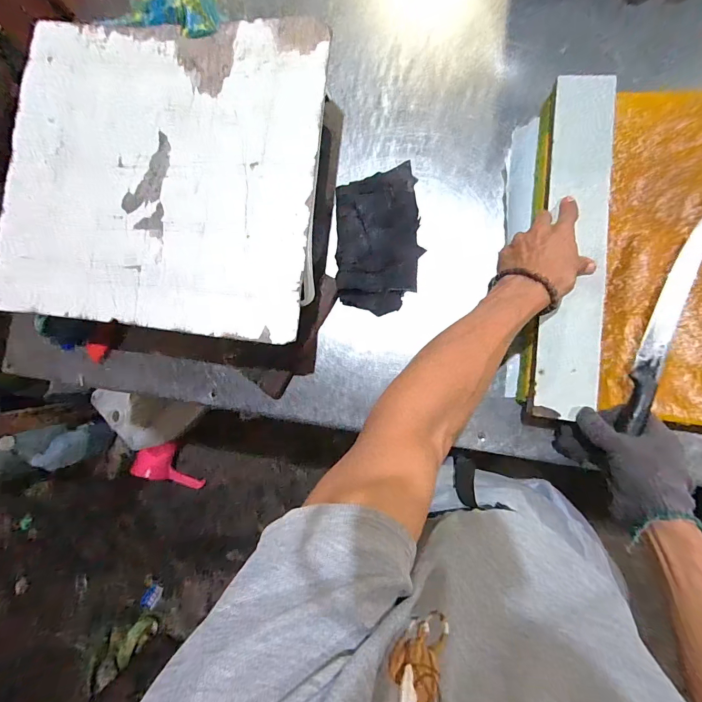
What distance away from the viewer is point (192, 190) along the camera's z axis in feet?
1.548

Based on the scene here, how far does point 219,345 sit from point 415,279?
1.049ft

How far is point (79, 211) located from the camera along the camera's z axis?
0.494 meters

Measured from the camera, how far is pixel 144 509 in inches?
63.42

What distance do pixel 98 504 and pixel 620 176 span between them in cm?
201.5

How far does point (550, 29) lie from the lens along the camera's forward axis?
1.833 feet

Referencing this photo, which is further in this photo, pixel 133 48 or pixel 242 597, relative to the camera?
pixel 133 48

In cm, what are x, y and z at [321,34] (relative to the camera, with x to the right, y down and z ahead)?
(-3.8, -40.3, 45.1)

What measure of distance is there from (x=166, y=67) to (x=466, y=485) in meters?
0.681

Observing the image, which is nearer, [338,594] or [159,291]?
[338,594]

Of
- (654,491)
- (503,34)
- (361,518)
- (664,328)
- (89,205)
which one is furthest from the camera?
(503,34)

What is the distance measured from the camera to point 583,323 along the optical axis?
1.558 feet

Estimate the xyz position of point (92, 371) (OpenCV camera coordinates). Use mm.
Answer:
(-438, 32, 623)

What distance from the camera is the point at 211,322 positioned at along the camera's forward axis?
18.36 inches

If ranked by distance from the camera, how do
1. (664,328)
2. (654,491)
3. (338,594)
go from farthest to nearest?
(664,328) → (654,491) → (338,594)

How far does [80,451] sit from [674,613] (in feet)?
5.734

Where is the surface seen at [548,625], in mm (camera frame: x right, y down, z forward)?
(124, 172, 257)

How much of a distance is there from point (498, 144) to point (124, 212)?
1.776 feet

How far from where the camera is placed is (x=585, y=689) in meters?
0.208

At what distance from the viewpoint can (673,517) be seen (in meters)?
0.382

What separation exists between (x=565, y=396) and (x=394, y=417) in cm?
28.2

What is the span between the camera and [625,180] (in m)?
0.495

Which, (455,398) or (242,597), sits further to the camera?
(455,398)
